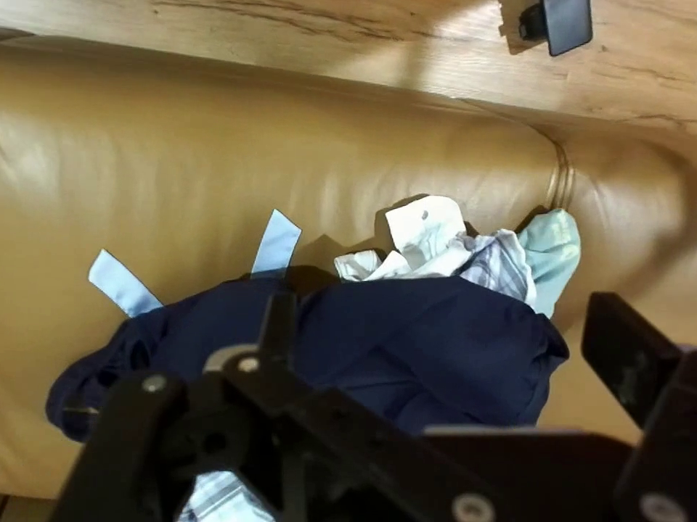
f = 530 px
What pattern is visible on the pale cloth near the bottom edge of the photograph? A checked pattern
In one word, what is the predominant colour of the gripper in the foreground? Black
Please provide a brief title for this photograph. Pile of fabrics on tan upholstery
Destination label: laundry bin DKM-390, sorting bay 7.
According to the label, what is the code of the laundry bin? DKM-390
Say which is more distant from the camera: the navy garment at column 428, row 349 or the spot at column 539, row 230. spot at column 539, row 230
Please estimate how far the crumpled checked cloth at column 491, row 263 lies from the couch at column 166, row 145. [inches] 12
